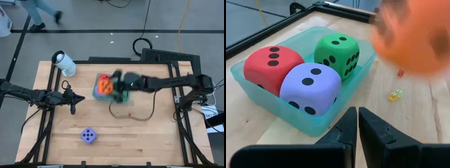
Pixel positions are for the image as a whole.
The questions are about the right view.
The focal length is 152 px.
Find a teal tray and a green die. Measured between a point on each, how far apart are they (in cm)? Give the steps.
Teal tray: at (305, 122), depth ~ 21.9 cm
Green die: at (338, 52), depth ~ 30.0 cm
Offset in the image plane ~ 12.8 cm
Depth offset = 30.0 - 21.9 = 8.1 cm
Distance = sqrt(offset in the image plane**2 + depth offset**2) = sqrt(12.8**2 + 8.1**2) = 15.1 cm
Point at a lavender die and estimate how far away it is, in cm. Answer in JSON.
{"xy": [312, 86], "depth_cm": 21.8}
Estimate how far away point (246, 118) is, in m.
0.259
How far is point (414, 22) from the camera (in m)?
0.127
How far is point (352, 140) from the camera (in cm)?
6.2
